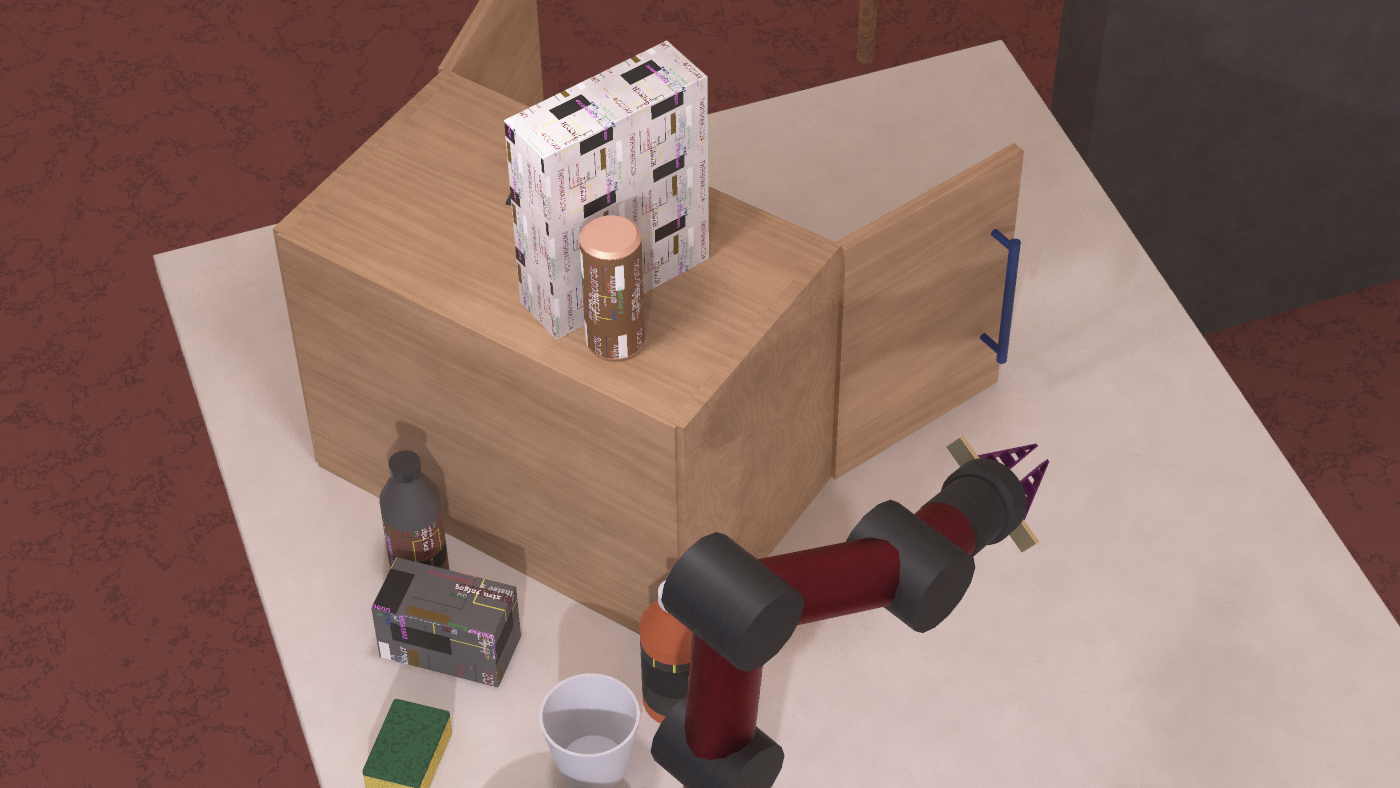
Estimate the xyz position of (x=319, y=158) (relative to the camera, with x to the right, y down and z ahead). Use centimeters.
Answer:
(-60.2, -37.3, 410.4)

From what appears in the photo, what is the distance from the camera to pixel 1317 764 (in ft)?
7.88

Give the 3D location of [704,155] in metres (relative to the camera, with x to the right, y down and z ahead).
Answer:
(0.004, -0.209, 2.276)

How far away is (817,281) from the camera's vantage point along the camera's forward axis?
2372 millimetres

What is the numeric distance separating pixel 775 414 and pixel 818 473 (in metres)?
0.19

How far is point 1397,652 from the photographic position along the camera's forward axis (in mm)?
2486

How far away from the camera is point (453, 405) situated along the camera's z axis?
7.952 ft

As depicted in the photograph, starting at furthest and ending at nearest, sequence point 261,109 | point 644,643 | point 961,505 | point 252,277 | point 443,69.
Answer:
point 261,109 > point 252,277 > point 443,69 > point 644,643 > point 961,505

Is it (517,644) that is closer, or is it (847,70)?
(517,644)

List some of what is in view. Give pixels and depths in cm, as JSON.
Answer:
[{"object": "bottle", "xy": [412, 513], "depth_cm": 244.9}, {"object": "sponge", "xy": [408, 746], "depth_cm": 238.3}]

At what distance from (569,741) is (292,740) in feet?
3.43

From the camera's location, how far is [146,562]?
3.57 metres

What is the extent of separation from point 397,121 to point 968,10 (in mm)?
2006

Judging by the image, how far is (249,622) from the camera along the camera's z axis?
3498mm

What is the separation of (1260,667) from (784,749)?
465 millimetres

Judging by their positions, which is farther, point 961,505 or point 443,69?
point 443,69

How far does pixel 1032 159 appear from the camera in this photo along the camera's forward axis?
9.667 feet

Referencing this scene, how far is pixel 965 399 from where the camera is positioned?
2698mm
